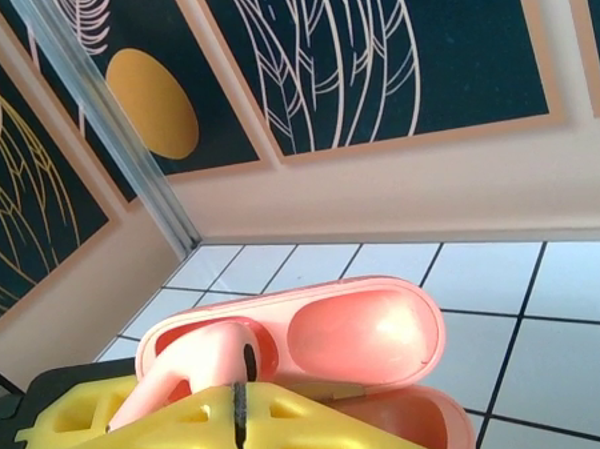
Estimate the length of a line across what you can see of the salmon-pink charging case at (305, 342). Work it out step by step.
True size ≈ 6.0 cm
Endpoints: (136, 366), (443, 324)
Size in the image = √((443 - 136)² + (366 - 324)²) = 310 px
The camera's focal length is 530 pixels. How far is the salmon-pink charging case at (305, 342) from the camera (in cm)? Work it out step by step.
Depth = focal length × true size / size in the image = 530 × 6.0 / 310 = 10.3 cm
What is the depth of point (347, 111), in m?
0.582
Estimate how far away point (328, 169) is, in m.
0.653
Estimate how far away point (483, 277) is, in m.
0.496
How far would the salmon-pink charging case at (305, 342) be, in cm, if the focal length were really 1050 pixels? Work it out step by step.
Depth = focal length × true size / size in the image = 1050 × 6.0 / 310 = 20.3 cm
